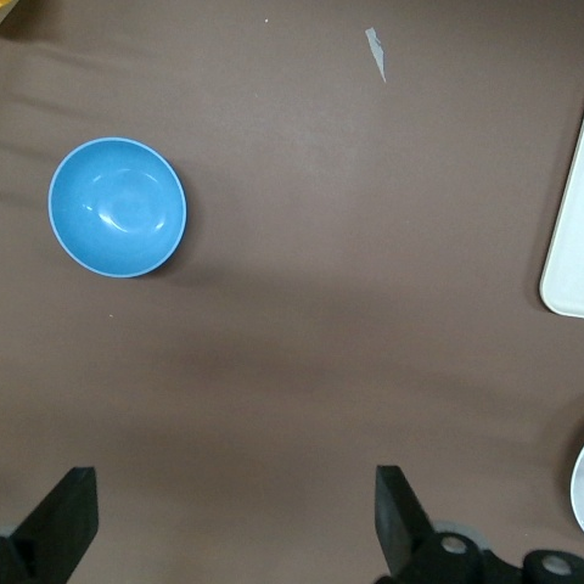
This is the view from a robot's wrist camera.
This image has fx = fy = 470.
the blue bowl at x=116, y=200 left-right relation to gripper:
Left.
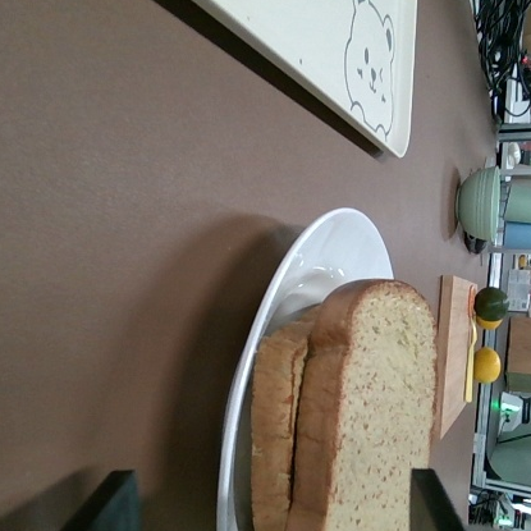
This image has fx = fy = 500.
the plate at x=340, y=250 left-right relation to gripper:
Right.
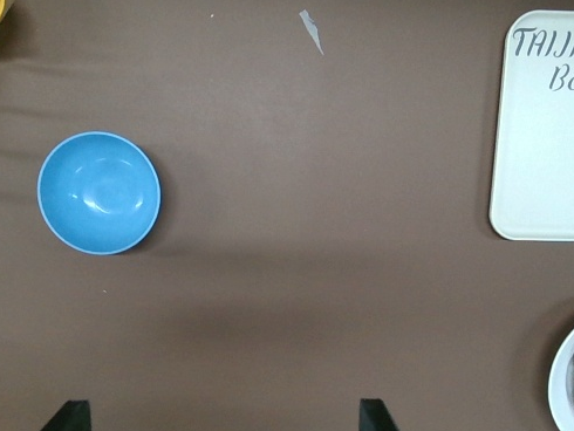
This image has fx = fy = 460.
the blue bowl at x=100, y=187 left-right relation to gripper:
Left.
